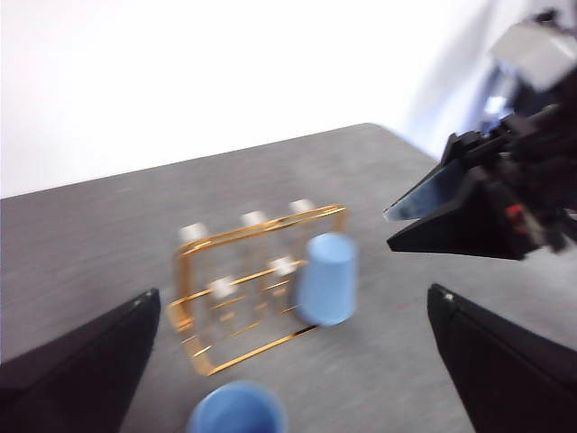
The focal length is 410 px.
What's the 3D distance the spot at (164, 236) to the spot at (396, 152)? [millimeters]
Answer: Approximately 621 millimeters
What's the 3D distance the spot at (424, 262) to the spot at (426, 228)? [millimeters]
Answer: Approximately 466 millimeters
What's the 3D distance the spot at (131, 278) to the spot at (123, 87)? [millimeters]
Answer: Approximately 343 millimeters
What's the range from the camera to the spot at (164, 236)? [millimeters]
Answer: Approximately 703 millimeters
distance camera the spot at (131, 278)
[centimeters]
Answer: Approximately 62.4 centimeters
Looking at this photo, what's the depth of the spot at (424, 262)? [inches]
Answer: Approximately 29.1 inches
